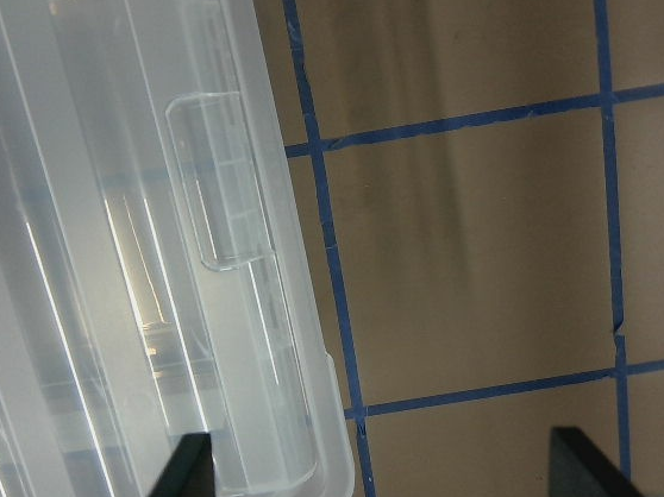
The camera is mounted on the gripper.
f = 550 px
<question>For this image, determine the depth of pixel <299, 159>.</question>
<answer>0.450 meters</answer>
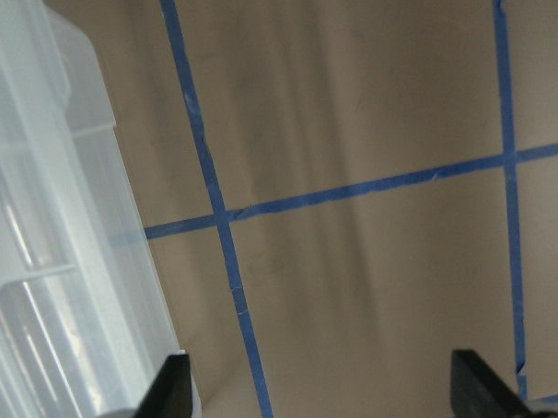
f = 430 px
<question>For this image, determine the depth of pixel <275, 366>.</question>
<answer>0.379 meters</answer>
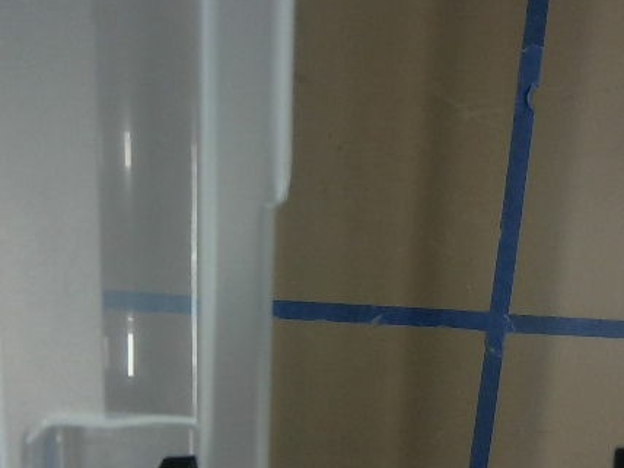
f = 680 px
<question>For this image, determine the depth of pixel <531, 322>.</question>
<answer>0.343 meters</answer>
